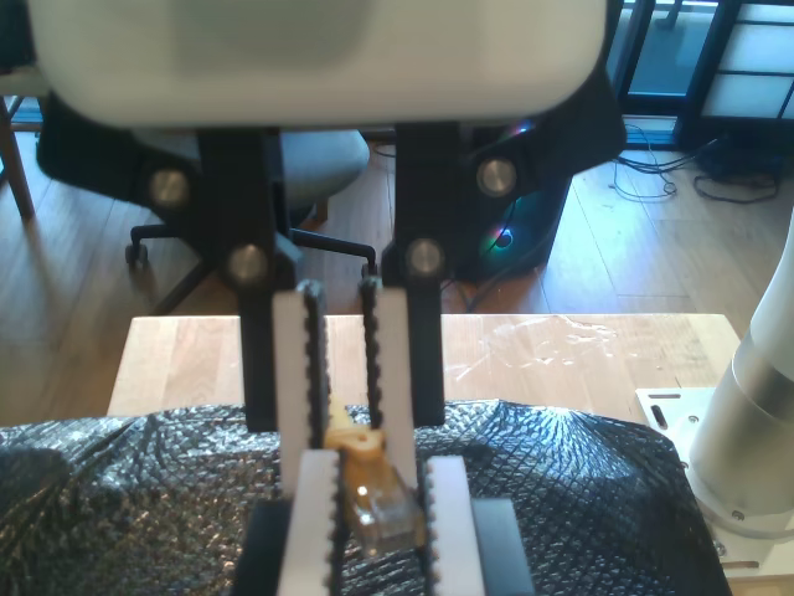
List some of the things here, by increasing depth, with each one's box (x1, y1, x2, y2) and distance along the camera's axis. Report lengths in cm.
black plastic sheet: [0, 402, 729, 596]; 48.4 cm
gray office chair: [125, 130, 377, 315]; 139.0 cm

